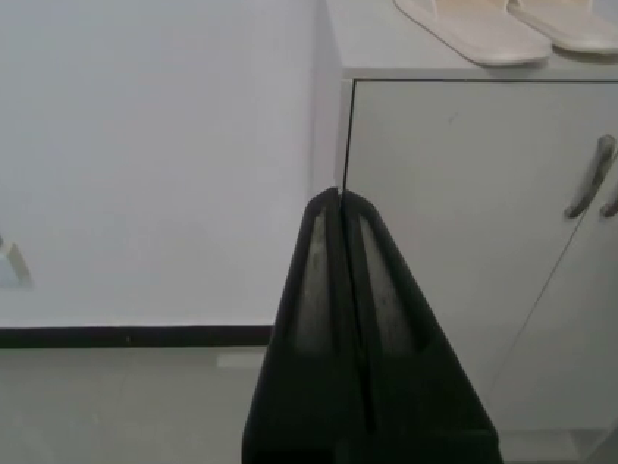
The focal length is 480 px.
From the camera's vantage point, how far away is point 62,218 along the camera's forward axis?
2.354 feet

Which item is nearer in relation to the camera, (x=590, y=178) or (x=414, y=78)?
(x=414, y=78)

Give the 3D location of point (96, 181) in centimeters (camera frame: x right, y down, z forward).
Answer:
(-30.7, -7.3, 68.1)

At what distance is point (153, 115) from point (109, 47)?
0.315 feet

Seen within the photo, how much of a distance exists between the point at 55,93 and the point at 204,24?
21.4 cm

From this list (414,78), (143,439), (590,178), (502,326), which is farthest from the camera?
(143,439)

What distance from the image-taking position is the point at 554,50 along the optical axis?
36.9 centimetres

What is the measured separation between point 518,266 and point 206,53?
437 mm

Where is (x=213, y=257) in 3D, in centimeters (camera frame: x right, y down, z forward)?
(-15.9, 4.2, 78.8)

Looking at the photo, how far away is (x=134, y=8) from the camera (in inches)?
21.40

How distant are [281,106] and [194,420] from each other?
566 millimetres

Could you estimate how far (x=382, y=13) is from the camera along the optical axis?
16.53 inches

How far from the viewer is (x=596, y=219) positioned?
46.6 cm

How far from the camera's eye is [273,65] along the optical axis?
593 millimetres

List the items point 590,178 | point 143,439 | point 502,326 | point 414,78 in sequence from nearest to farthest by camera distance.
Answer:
point 414,78 < point 590,178 < point 502,326 < point 143,439

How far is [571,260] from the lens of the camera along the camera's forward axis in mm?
501

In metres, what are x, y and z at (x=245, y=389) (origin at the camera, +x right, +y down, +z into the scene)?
(-0.115, 0.284, 0.861)

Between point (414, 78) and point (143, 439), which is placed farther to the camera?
point (143, 439)

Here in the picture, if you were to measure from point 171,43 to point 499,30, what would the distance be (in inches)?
15.13

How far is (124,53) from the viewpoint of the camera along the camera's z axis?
0.573 metres

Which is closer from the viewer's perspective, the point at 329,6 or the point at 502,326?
the point at 329,6

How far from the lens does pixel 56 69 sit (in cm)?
57.9

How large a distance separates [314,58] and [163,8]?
185 mm
